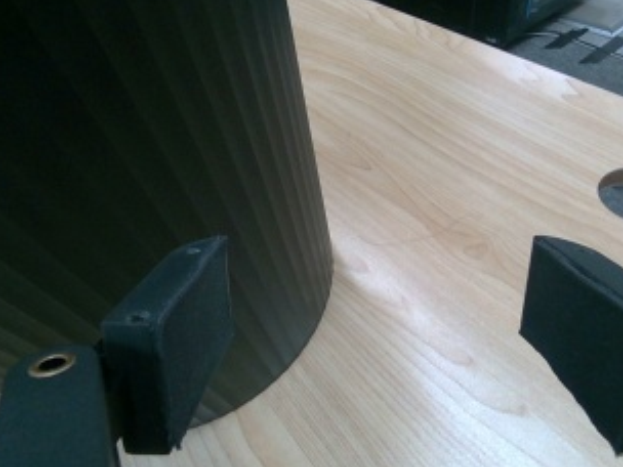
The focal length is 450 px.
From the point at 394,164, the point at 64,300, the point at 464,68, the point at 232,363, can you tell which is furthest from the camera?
the point at 464,68

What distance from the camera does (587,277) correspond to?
3.07 inches

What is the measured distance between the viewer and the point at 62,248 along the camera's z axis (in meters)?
0.128

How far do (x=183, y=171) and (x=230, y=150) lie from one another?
18 mm

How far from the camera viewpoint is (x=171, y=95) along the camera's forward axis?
0.120 metres

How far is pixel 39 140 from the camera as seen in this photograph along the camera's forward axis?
0.352 feet

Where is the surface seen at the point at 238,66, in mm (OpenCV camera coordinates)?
(-21, -49, 134)

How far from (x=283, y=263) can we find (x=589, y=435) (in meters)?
0.161

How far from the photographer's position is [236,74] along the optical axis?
134 millimetres

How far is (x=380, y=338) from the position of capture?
24.7 cm

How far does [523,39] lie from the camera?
1507 mm

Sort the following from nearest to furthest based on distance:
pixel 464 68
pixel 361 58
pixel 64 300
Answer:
pixel 64 300
pixel 464 68
pixel 361 58

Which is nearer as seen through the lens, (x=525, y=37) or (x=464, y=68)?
(x=464, y=68)

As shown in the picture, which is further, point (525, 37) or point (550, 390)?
point (525, 37)

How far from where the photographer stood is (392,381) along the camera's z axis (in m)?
0.230

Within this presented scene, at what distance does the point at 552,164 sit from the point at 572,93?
0.088 metres

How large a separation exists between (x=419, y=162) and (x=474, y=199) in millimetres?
53

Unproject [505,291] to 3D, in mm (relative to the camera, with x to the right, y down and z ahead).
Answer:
(111, 34, 248)

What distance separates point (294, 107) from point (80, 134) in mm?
84

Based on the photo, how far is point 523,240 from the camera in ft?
0.874

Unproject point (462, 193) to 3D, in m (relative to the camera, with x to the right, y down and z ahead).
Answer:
(0.104, -0.027, 0.301)

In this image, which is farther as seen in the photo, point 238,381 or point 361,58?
point 361,58
